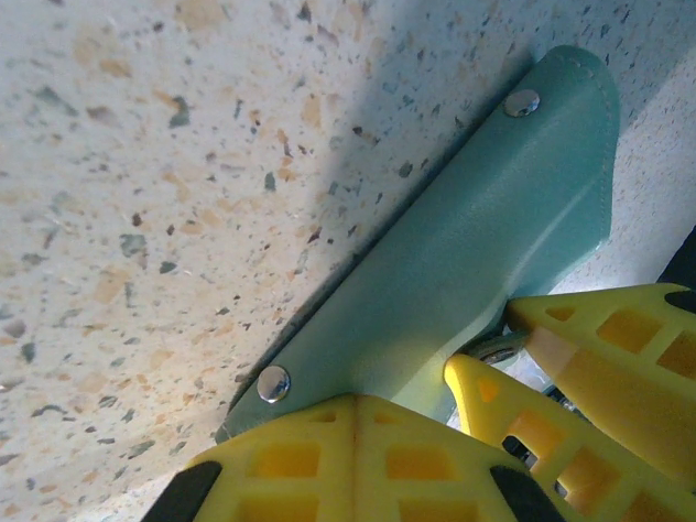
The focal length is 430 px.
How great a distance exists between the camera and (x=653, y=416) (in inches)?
3.57

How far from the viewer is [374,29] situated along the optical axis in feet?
0.203

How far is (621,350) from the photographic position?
3.60 inches

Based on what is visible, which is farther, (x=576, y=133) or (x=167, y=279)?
(x=576, y=133)

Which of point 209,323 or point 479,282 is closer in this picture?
point 209,323

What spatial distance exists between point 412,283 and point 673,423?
6.2cm

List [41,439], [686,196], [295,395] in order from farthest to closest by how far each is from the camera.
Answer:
[686,196], [295,395], [41,439]

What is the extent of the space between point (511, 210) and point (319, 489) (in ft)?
0.216

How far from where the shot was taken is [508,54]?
8.6 cm

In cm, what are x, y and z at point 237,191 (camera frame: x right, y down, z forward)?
(-1.6, -1.0, 6.1)

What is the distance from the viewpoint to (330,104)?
0.064m

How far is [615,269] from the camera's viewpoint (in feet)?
0.950

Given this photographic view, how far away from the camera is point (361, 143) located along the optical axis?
7.2 centimetres

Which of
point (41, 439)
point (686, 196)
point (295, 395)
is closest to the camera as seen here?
point (41, 439)

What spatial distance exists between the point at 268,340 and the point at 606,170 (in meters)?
0.091

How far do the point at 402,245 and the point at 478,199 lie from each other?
1.7 cm

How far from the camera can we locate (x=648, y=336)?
9.5 centimetres

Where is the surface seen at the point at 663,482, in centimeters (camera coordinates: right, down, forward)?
(5.4, 3.8, 7.2)

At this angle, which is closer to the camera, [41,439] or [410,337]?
[41,439]

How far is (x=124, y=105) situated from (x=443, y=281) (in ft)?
0.214

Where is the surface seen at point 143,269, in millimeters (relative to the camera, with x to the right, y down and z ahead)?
(-28, 1, 58)

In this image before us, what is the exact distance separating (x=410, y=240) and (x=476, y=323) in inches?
1.39

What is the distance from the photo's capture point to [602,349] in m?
0.093
